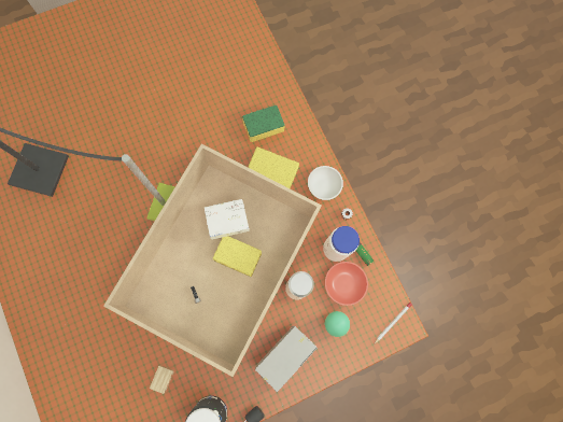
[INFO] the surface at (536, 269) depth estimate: 189.1cm
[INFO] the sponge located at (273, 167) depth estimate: 110.8cm
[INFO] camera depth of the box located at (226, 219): 103.7cm
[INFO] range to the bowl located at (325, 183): 113.7cm
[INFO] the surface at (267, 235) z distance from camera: 110.2cm
